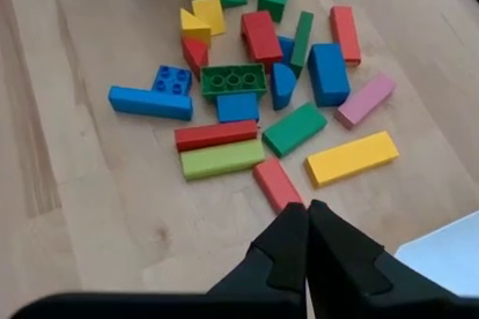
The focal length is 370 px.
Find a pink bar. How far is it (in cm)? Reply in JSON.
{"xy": [369, 96], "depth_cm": 39.3}
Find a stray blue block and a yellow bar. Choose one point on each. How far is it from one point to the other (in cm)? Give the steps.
Stray blue block: pixel (133, 101), depth ≈ 34.7 cm
Yellow bar: pixel (333, 164), depth ≈ 35.6 cm
Difference in the image plane ≈ 19.7 cm
Depth difference = 35.6 − 34.7 = 0.9 cm
Distance = √(difference in the image plane² + depth difference²) = √(19.7² + 0.9²) = 19.7 cm
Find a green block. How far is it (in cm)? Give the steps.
Pixel: (306, 120)
Edges: (285, 117), (303, 141)
Apparent size = √((303 − 285)² + (141 − 117)²) = 30 px
True size ≈ 3.0 cm
Depth = focal length × true size / apparent size = 370 × 3.0 / 30 = 37.0 cm
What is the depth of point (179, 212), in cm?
33.4
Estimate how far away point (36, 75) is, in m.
0.371
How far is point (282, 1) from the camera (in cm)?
40.9
